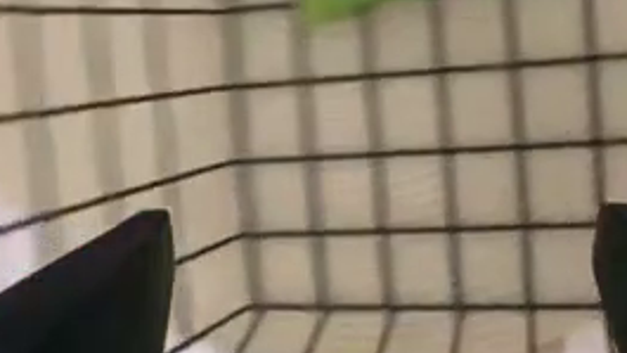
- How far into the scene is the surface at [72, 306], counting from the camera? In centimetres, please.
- 7.6 cm
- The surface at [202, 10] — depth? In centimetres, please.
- 28.4 cm
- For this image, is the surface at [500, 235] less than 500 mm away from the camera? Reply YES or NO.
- YES
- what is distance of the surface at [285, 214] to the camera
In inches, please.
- 11.6 in
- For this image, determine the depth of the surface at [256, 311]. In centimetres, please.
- 30.5 cm
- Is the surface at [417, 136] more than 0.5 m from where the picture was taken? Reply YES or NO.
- NO
